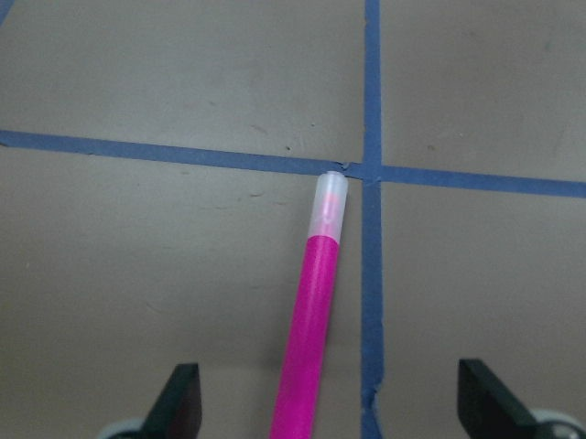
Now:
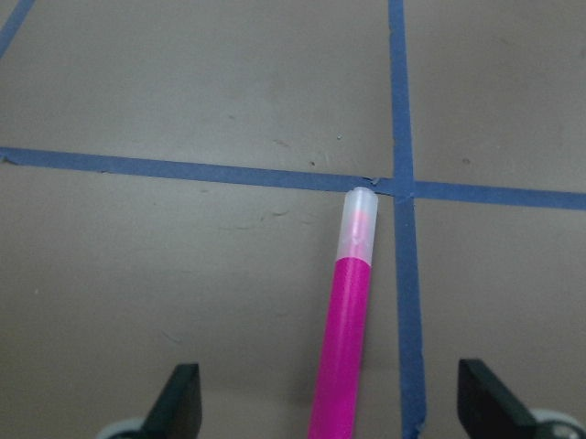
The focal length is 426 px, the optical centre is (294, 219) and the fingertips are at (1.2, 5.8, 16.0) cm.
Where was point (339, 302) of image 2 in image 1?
[309, 276]
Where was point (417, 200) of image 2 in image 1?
[384, 184]
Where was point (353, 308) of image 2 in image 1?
[322, 282]
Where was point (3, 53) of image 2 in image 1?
out of view
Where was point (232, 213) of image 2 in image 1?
[211, 194]
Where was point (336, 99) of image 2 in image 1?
[312, 87]
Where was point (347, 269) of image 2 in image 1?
[317, 246]
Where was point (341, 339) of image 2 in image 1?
[309, 310]
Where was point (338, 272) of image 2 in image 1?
[309, 248]
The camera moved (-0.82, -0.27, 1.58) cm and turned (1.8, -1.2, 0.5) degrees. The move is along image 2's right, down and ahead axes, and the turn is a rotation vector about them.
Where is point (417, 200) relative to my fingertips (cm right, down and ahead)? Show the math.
In image 1: (384, 184)
Lens distortion: small
Without the rotation = (384, 184) rotated by (-1.8, 1.2, -0.5) degrees = (393, 196)
Shift in x = 393 - 417 = -24 px
Pixels from centre = 393 - 294 = 99 px
Depth = (focal length · move right - pixels from centre · move ahead) / shift = (426 · (-0.82) - 99 · 1.58) / (-24) = (-349.32 - 156.42) / (-24) = -505.74 / (-24) = 21.1 cm
Right of the camera = (x - centre x) · depth / focal length = (417 - 294) · 21.1 / 426 = 6.1 cm
Down from the camera = (y - centre y) · depth / focal length = (200 - 219) · 21.1 / 426 = -0.9 cm
From the fingertips = (right, down, depth) - fingertips = (6.1, -0.9, 21.1) - (1.2, 5.8, 16.0) = (4.9, -6.7, 5.1) cm
Would closing now pinch that exact spot? no
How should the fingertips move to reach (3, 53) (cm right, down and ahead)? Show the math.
In image 1: out of view, so can't triangulate
Depth by eye ≈ 25.5 cm
Right of the camera ≈ -17.6 cm
Down from the camera ≈ -10.0 cm
From the fingertips = (right, down, depth) - fingertips = (-17.6, -10.0, 25.5) - (1.2, 5.8, 16.0) = (-18.8, -15.8, 9.5) cm
Would closing now pinch that exact spot? no
